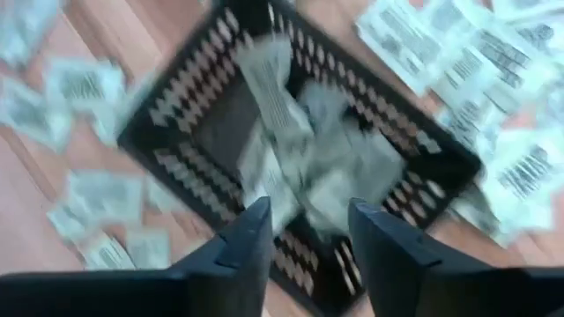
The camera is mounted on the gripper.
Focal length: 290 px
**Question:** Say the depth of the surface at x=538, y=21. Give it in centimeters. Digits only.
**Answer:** 17.2

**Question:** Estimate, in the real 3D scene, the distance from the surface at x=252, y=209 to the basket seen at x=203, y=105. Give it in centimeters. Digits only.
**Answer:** 11.6

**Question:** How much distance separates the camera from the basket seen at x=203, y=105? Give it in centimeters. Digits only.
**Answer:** 18.9

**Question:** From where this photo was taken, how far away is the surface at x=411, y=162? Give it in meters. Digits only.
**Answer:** 0.173

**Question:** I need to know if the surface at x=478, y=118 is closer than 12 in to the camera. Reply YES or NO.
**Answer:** YES.

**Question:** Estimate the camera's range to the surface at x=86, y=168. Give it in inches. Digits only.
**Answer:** 8.5

